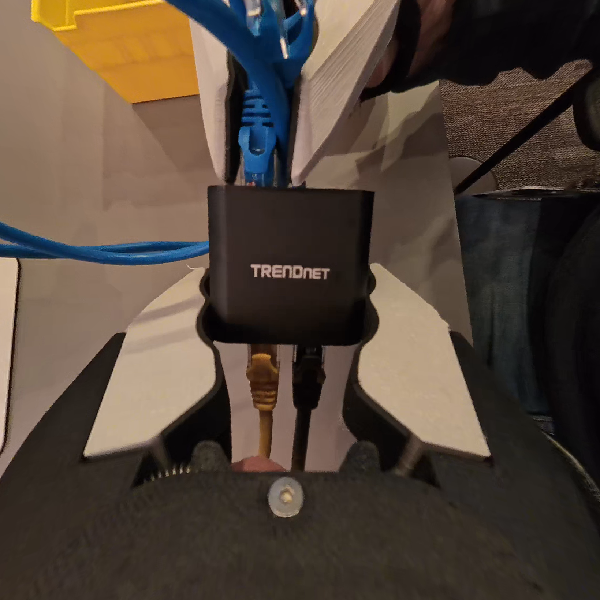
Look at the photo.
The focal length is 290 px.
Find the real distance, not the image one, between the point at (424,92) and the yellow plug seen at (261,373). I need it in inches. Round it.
13 inches
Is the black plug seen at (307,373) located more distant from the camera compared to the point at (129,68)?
nope
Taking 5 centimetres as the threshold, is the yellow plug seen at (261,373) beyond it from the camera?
yep
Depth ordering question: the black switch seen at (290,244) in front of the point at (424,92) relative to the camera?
yep
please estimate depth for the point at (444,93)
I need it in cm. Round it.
104 centimetres
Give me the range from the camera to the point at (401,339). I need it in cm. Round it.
9 centimetres
